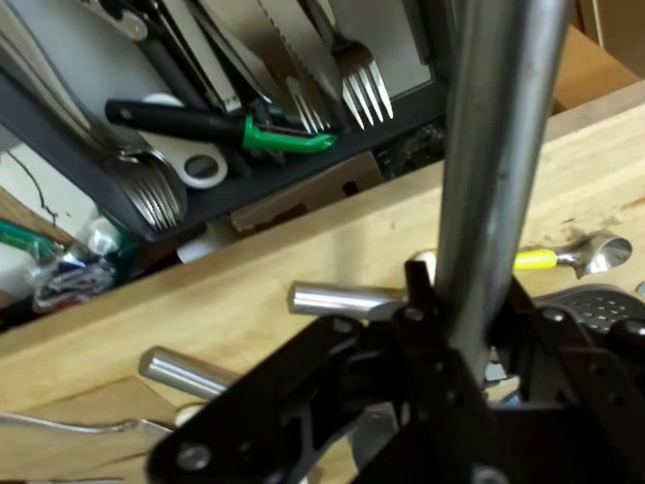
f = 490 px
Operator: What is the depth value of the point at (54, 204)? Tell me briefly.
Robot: Approximately 495 mm.
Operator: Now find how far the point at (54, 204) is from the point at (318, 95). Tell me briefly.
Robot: 275 mm or so.
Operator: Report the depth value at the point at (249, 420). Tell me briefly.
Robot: The point at (249, 420) sits about 91 mm away.
